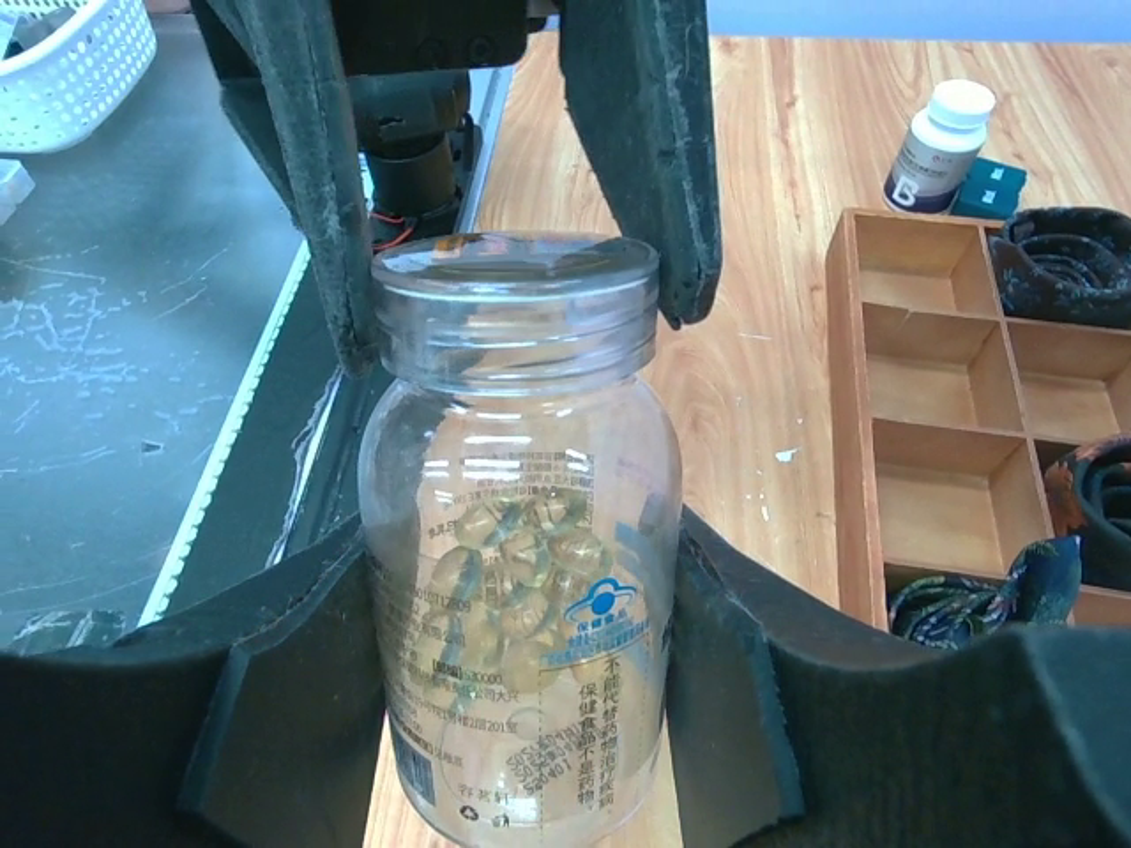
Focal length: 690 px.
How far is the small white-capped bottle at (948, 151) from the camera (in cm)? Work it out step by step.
True size ≈ 5.1 cm
Opposite edges: (908, 131), (973, 164)
Apparent size = √((973 - 908)² + (164 - 131)²) = 73 px
Distance from the camera = focal length · true size / apparent size = 690 · 5.1 / 73 = 48.2 cm
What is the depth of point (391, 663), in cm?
10.7
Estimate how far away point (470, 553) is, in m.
0.089
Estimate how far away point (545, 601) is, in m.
0.091
